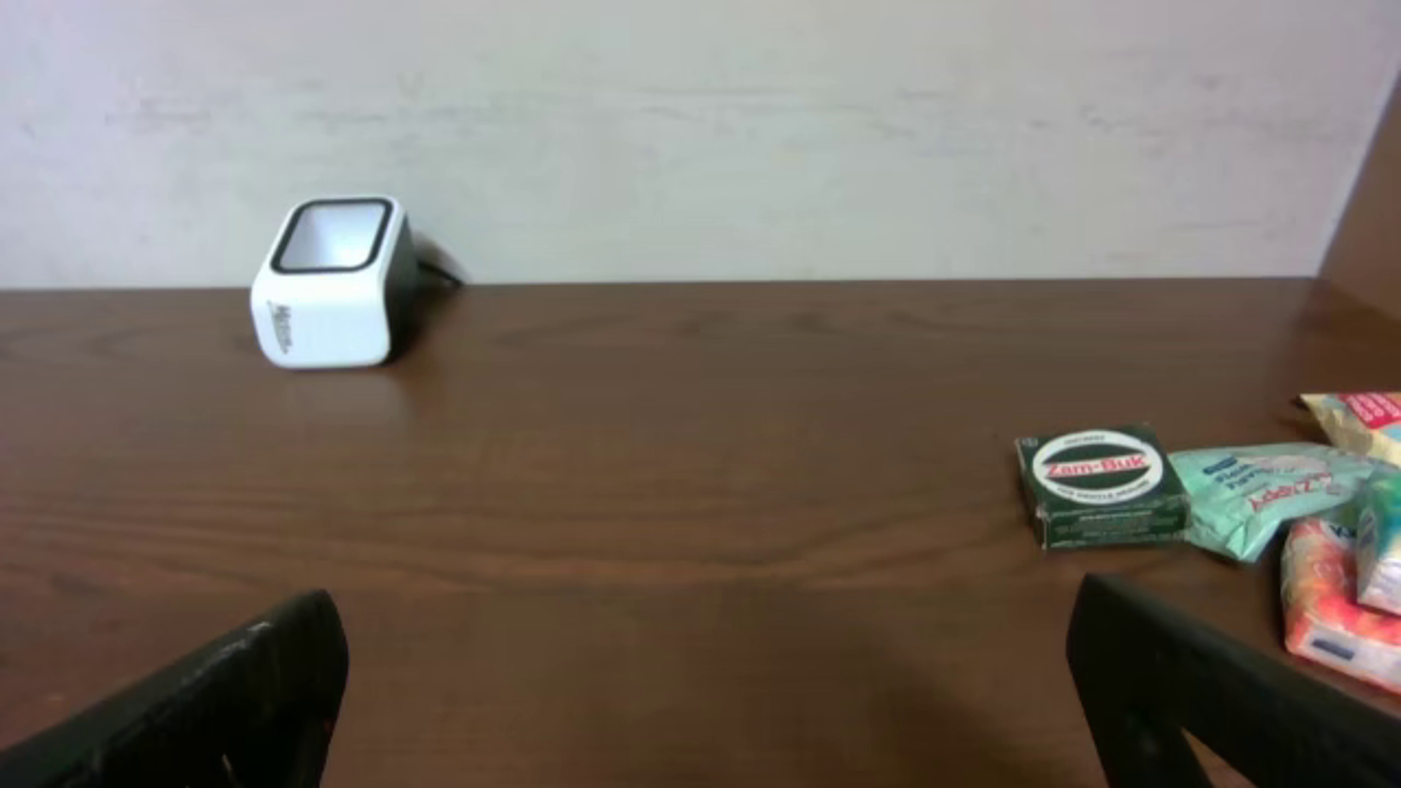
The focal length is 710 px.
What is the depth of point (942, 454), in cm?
40.5
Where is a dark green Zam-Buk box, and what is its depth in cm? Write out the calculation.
Position in the image: (1106, 493)
Opposite edges: (1028, 496), (1178, 480)
Span in pixels = √((1178 - 1028)² + (496 - 480)²) = 151 px
Actual span ≈ 7.0 cm
Depth = focal length · actual span / span in pixels = 710 · 7.0 / 151 = 32.9 cm
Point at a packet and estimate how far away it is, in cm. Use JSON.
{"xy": [1257, 484], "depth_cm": 33.8}
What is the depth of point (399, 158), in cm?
56.9
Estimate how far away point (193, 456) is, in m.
0.414
